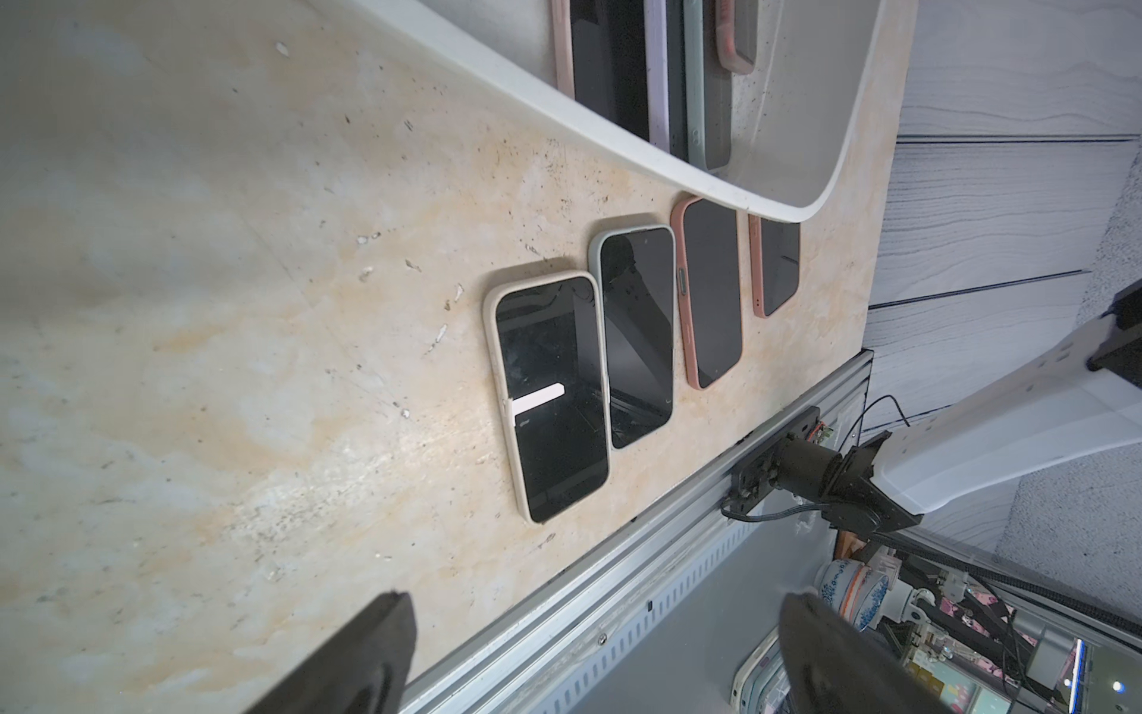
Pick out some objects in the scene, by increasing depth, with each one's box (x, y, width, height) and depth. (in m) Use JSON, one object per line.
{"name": "smartphone", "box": [551, 0, 99, 140], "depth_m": 0.211}
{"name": "smartphone", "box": [644, 0, 26, 152], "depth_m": 0.214}
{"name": "smartphone", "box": [665, 0, 24, 161], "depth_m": 0.233}
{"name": "smartphone", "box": [484, 271, 126, 252], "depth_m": 0.234}
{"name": "smartphone", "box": [683, 0, 49, 171], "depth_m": 0.244}
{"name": "smartphone", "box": [589, 225, 87, 224], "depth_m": 0.270}
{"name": "smartphone", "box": [671, 196, 71, 194], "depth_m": 0.327}
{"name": "smartphone", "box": [748, 215, 52, 103], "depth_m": 0.386}

